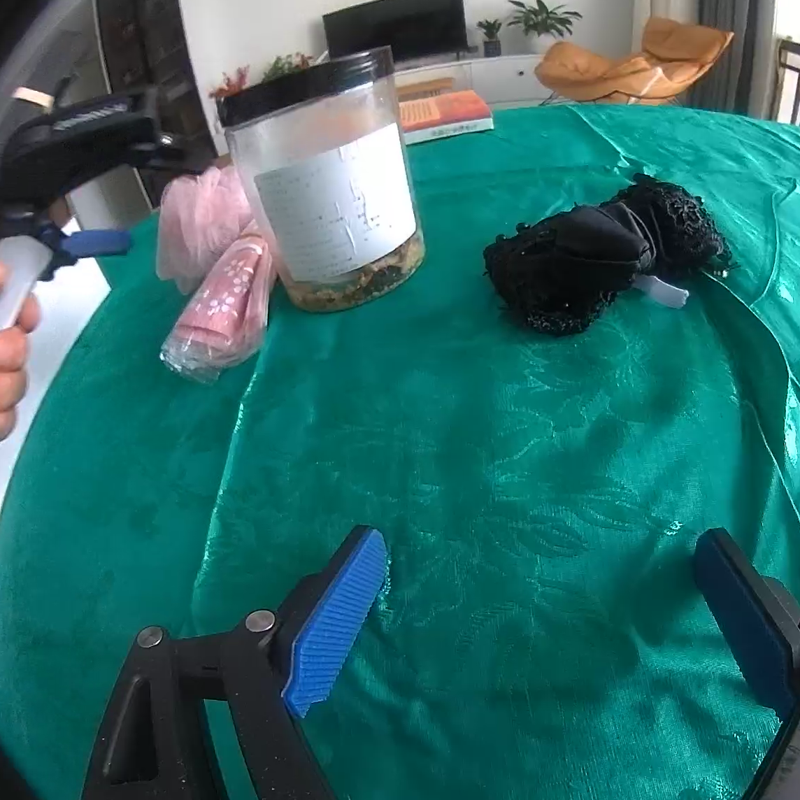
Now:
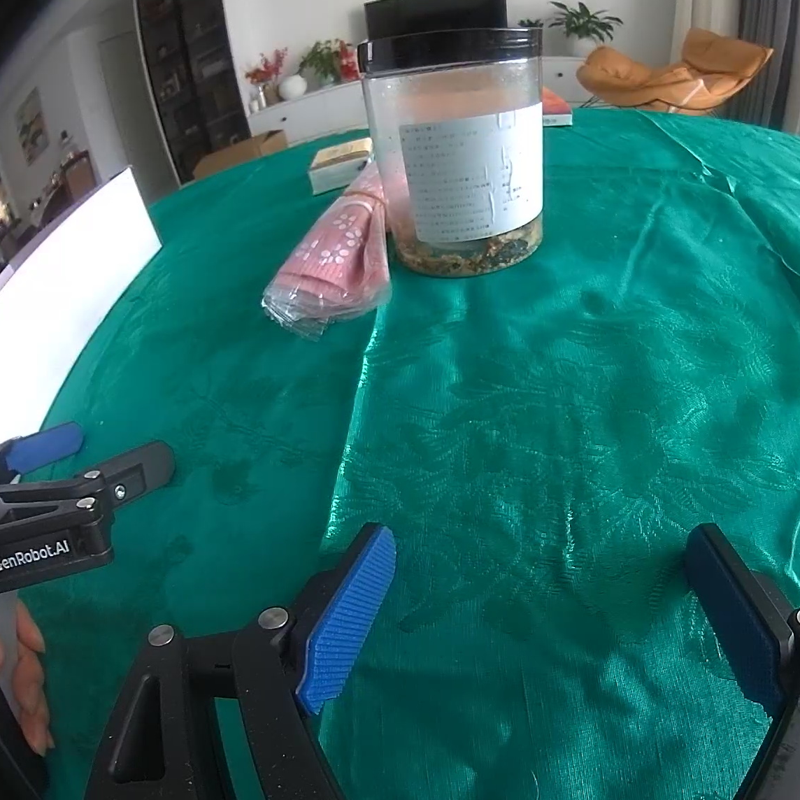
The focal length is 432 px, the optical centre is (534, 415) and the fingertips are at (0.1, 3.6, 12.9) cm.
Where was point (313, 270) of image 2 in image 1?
[203, 320]
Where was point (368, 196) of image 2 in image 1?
[259, 237]
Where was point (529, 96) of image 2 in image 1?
[378, 120]
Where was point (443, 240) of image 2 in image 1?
[313, 278]
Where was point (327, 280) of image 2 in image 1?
[214, 329]
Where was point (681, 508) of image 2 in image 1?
[502, 550]
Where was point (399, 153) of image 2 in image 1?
[259, 200]
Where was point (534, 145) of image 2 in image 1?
[394, 168]
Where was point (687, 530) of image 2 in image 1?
[505, 576]
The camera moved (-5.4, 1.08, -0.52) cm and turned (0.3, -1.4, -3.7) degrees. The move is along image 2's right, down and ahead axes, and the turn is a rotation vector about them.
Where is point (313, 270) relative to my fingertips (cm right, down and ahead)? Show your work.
In image 1: (203, 320)
Lens distortion: too large to triangulate
Estimated depth ≈ 16.8 cm
Right of the camera ≈ -9.9 cm
Down from the camera ≈ -6.6 cm
From the fingertips = (right, down, depth) − fingertips = (-9.9, -6.6, 16.8) − (0.1, 3.6, 12.9) = (-10.0, -10.2, 3.9) cm
Between the fingers? no
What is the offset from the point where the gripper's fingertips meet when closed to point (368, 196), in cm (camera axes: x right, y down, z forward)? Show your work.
In image 1: (259, 237)
Lens distortion: too large to triangulate
Estimated depth ≈ 20.5 cm
Right of the camera ≈ -9.2 cm
Down from the camera ≈ -12.2 cm
From the fingertips = (right, down, depth) − fingertips = (-9.2, -12.2, 20.5) − (0.1, 3.6, 12.9) = (-9.3, -15.8, 7.6) cm
Between the fingers? no
